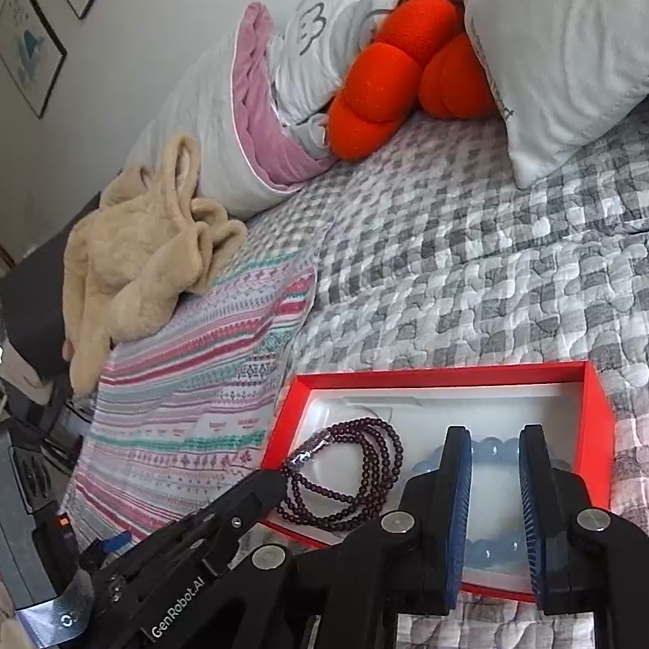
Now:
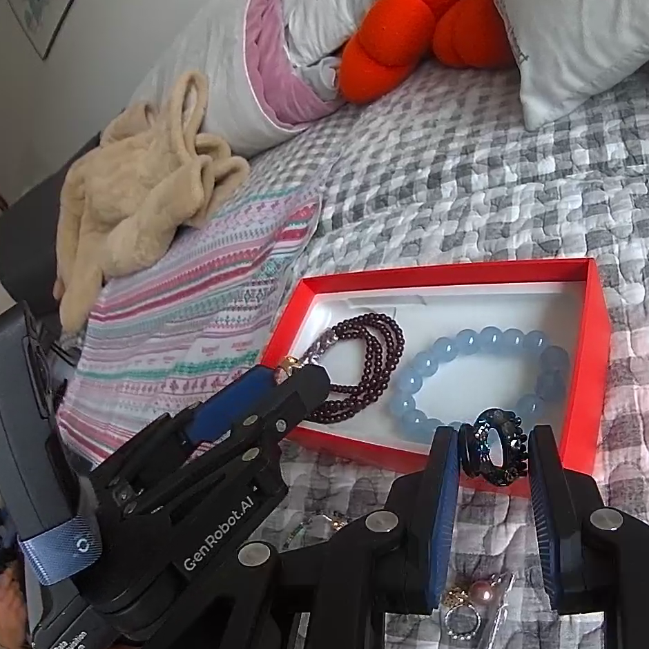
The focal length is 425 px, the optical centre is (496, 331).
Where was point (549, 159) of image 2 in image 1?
[543, 221]
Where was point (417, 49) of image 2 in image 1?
[404, 102]
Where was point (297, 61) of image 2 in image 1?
[287, 120]
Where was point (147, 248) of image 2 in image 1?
[150, 315]
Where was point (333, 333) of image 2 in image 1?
[330, 435]
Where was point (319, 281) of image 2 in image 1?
[313, 378]
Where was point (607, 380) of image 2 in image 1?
[612, 473]
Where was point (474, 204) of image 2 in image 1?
[469, 278]
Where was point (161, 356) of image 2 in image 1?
[171, 428]
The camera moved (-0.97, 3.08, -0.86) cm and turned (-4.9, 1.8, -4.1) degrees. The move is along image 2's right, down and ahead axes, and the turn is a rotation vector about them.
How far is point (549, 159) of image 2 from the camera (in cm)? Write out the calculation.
Same point in image 1: (543, 221)
Lens distortion: too large to triangulate
Estimated depth ~ 35.1 cm
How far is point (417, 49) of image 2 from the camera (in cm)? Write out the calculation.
Same point in image 1: (404, 102)
Lens distortion: too large to triangulate
Estimated depth ~ 55.5 cm
